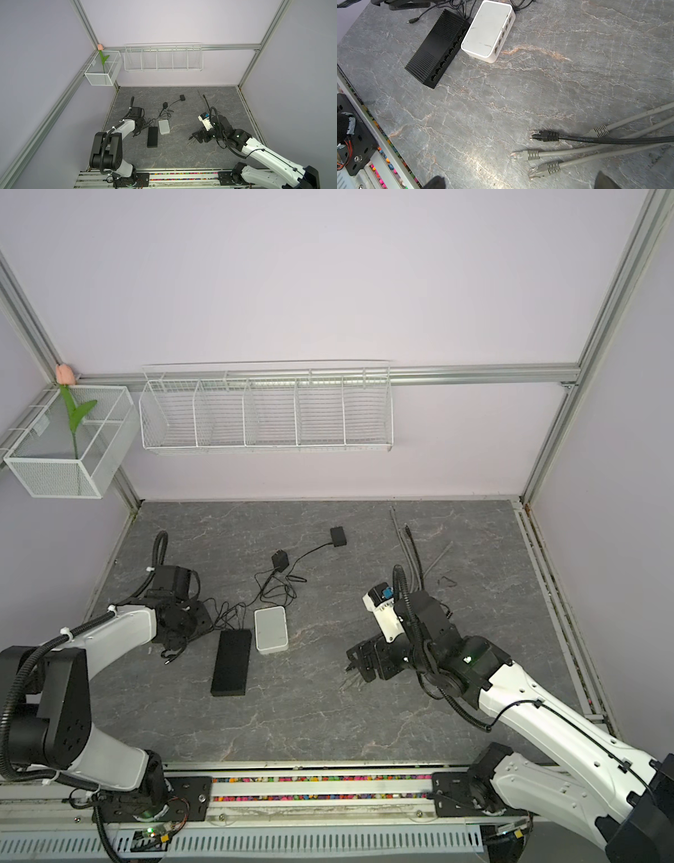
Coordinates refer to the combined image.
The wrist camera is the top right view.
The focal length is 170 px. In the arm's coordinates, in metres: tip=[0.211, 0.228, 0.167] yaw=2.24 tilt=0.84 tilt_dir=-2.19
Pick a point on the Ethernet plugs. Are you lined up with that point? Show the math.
Ethernet plugs: at (542, 136)
Where the gripper would land if lowered straight down: (552, 165)
Offset right in the picture ~ -0.010 m
Offset up in the picture ~ 0.036 m
Picture right, in the arm's axes = (cos(yaw), sin(yaw)) = (cos(2.24), sin(2.24)) = (-0.620, 0.784)
Picture up, in the arm's axes = (-sin(yaw), cos(yaw)) = (-0.784, -0.620)
Move = offset right * picture right + offset up * picture up = -0.010 * (-0.620, 0.784) + 0.036 * (-0.784, -0.620) = (-0.022, -0.030) m
New position = tip + move = (0.211, 0.228) + (-0.022, -0.030) = (0.189, 0.198) m
Length of the move = sqrt((-0.022)**2 + (-0.030)**2) = 0.037 m
Lined up (within 0.02 m)? 0.037 >= 0.02, so no
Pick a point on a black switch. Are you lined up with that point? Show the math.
Black switch: at (438, 47)
Where the gripper would land if lowered straight down: (552, 165)
Offset right in the picture ~ -0.202 m
Offset up in the picture ~ 0.196 m
Picture right, in the arm's axes = (cos(yaw), sin(yaw)) = (cos(2.24), sin(2.24)) = (-0.620, 0.784)
Picture up, in the arm's axes = (-sin(yaw), cos(yaw)) = (-0.784, -0.620)
Move = offset right * picture right + offset up * picture up = -0.202 * (-0.620, 0.784) + 0.196 * (-0.784, -0.620) = (-0.028, -0.280) m
New position = tip + move = (0.211, 0.228) + (-0.028, -0.280) = (0.183, -0.052) m
Length of the move = sqrt((-0.028)**2 + (-0.280)**2) = 0.281 m
Lined up (within 0.02 m)? 0.281 >= 0.02, so no
